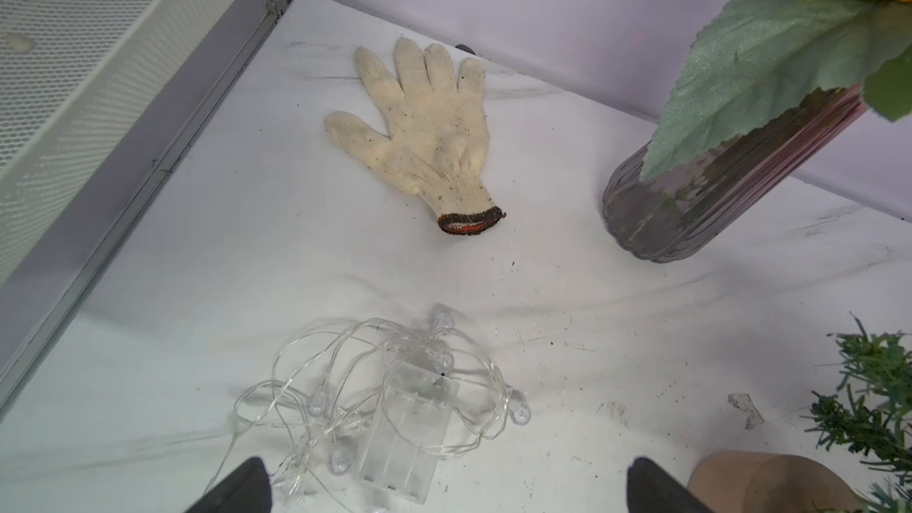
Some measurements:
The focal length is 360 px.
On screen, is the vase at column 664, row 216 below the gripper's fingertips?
No.
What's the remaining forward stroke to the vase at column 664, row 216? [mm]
223 mm.
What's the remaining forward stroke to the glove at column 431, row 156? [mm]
287 mm.
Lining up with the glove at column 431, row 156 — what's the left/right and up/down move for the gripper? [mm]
21 mm to the left; 30 mm up.
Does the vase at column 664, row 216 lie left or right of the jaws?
Right.
